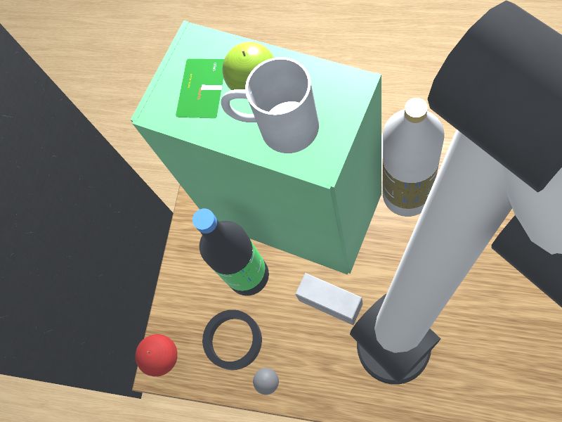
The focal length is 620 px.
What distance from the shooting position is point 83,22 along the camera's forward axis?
2329 mm

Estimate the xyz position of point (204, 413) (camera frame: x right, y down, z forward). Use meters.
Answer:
(-0.218, 0.577, 1.761)

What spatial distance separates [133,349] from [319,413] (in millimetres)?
852

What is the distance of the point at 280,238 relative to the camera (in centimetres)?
103.0

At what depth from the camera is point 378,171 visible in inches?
39.07

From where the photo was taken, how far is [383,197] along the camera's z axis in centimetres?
111.6

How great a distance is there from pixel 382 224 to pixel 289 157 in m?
0.414

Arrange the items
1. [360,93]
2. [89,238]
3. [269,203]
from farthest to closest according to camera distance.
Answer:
[89,238] → [269,203] → [360,93]

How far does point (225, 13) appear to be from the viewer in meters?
2.241

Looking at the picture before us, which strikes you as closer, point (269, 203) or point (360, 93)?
point (360, 93)

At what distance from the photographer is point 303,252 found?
1.056 metres

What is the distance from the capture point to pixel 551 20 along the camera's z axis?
202.9cm

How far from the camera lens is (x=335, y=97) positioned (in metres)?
0.754

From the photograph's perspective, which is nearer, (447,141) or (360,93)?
(360,93)

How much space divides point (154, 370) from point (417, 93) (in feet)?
4.445

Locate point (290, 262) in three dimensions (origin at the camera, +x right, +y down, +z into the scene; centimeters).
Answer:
(1.7, 9.2, 110.3)

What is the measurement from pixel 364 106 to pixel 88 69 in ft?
5.741

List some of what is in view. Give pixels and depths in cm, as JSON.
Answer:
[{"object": "ball", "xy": [265, 381], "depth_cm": 99.5}, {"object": "block", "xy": [329, 299], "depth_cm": 101.1}, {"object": "card", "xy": [201, 88], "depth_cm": 78.7}]
